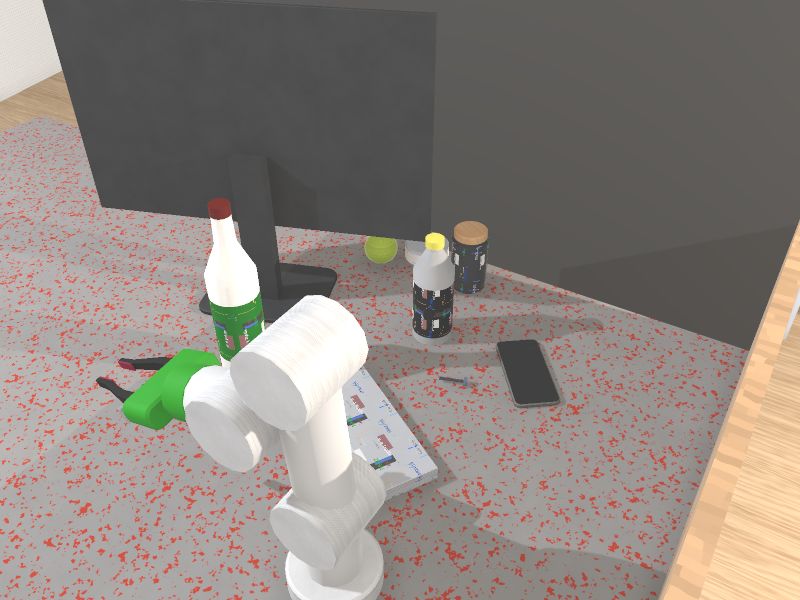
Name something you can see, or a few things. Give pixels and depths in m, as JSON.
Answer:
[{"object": "phone", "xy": [527, 374], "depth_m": 1.164}, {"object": "bottle", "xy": [231, 286], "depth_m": 1.051}]

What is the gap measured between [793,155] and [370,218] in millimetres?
732

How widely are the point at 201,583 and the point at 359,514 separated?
0.820 feet

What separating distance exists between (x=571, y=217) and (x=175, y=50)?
2.822ft

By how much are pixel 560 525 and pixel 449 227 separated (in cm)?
93.0

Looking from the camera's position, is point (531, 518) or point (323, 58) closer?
point (531, 518)

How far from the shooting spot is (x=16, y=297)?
1340 millimetres

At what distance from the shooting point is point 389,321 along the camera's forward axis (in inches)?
50.49

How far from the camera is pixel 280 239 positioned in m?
1.49

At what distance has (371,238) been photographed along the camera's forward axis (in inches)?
54.89

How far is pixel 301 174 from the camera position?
1179 millimetres

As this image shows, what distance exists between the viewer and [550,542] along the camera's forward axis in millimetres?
932

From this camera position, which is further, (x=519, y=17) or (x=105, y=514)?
(x=519, y=17)

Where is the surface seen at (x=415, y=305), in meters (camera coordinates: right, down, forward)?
(0.025, 0.009, 1.203)

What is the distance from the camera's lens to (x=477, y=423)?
3.586 feet

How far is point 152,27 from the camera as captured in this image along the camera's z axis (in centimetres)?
107.8

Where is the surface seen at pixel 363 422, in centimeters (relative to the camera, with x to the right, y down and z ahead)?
(-5.3, 17.7, 106.5)

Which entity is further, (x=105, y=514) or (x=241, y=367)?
(x=105, y=514)
